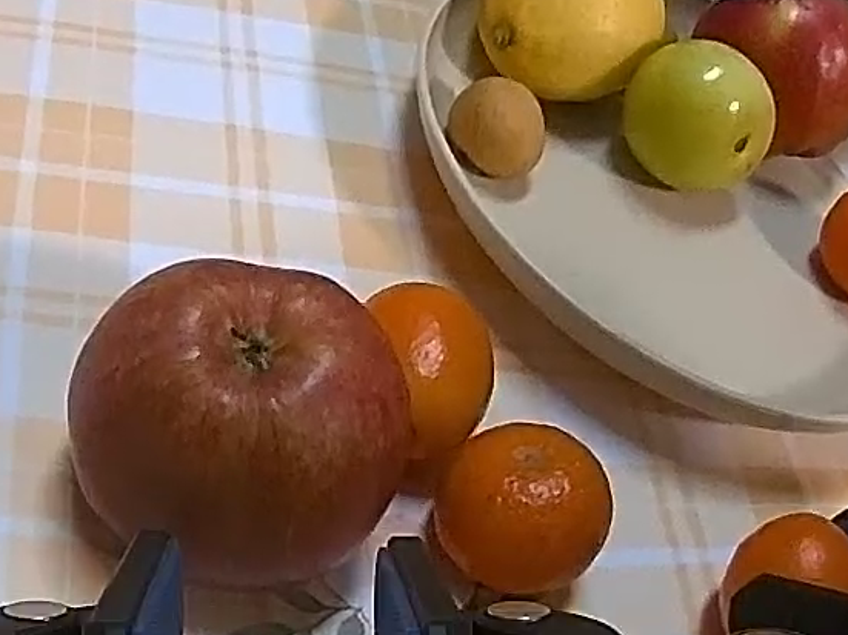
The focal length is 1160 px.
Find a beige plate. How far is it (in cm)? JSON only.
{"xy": [693, 292], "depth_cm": 32.0}
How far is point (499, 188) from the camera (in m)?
0.328
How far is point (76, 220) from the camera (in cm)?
28.4
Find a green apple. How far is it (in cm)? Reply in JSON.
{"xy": [701, 105], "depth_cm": 31.9}
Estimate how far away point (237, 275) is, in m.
0.212
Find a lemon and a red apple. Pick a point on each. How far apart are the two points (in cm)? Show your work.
Lemon: pixel (573, 0), depth ≈ 32.7 cm
Red apple: pixel (239, 417), depth ≈ 19.7 cm
Offset in the image plane ≈ 14.4 cm
Depth offset = 32.7 − 19.7 = 13.0 cm
Straight-line distance = √(offset in the image plane² + depth offset²) = √(14.4² + 13.0²) = 19.4 cm
